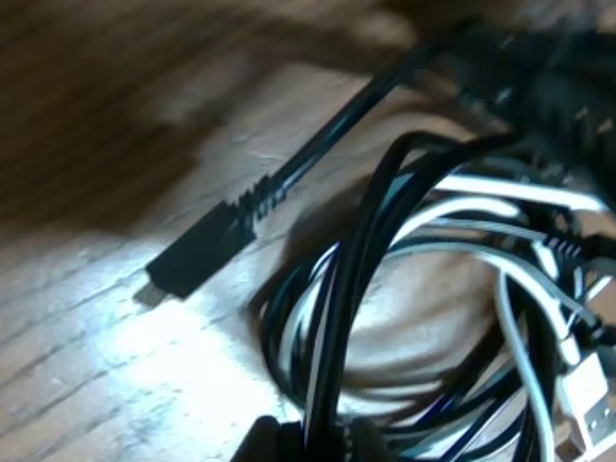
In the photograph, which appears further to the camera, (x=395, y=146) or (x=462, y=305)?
(x=462, y=305)

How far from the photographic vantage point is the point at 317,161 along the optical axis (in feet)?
0.450

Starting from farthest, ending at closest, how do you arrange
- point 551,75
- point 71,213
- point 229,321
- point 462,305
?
1. point 462,305
2. point 229,321
3. point 71,213
4. point 551,75

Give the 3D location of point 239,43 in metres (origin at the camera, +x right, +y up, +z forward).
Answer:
(-0.015, 0.040, 0.125)

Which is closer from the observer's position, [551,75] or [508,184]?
[551,75]

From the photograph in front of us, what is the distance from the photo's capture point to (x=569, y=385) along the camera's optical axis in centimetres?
16.7

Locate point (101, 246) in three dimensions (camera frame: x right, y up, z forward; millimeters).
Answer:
(-46, -4, 128)

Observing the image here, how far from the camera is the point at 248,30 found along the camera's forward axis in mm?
125

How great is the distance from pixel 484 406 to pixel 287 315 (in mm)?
69

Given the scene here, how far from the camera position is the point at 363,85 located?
0.137 meters

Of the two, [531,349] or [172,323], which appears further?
[531,349]

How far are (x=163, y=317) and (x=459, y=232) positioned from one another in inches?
3.09

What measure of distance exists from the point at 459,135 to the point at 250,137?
0.055 m

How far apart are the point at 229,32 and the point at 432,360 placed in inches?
4.13

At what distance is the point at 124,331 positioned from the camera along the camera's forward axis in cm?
13.5

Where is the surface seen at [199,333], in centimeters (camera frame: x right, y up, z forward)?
(-2.7, -2.5, 14.2)

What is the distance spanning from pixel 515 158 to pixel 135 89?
0.090 metres

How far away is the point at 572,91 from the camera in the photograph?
0.092 m

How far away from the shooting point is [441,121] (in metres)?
0.147

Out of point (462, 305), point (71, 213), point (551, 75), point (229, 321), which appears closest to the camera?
point (551, 75)

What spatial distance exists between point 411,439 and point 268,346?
0.180 ft

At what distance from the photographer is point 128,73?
11.9cm

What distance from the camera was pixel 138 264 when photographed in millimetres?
132
